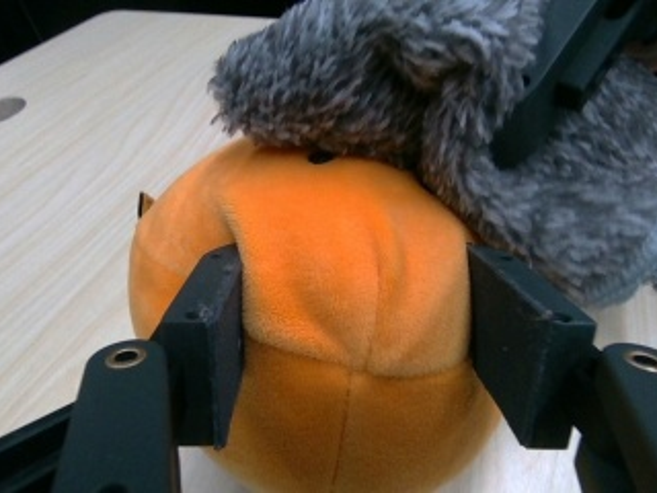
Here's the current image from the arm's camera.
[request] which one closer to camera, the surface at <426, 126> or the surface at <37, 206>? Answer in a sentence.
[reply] Of the surface at <426, 126> and the surface at <37, 206>, the camera is closer to the surface at <426, 126>.
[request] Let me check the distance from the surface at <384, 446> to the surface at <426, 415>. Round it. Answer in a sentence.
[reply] From the surface at <384, 446> to the surface at <426, 415> it is 1 cm.
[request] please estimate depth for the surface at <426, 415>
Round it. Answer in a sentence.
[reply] The estimated depth of the surface at <426, 415> from the camera is 8 cm.
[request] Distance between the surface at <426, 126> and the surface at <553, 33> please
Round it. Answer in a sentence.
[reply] From the surface at <426, 126> to the surface at <553, 33> it is 3 cm.
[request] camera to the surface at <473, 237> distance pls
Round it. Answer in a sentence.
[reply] The distance between the lens and the surface at <473, 237> is 9 cm.
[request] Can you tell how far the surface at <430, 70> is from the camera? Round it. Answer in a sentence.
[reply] The picture puts the surface at <430, 70> at a depth of 9 cm.
